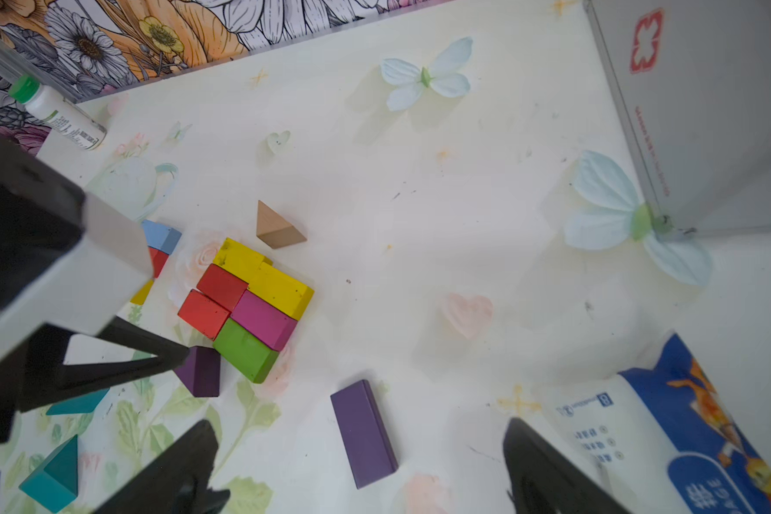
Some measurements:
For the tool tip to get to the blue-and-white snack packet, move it 151 mm to the right, 47 mm down and 29 mm forward.
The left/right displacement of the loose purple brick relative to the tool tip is 1 mm to the right.
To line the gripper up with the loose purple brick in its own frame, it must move 107 mm down.
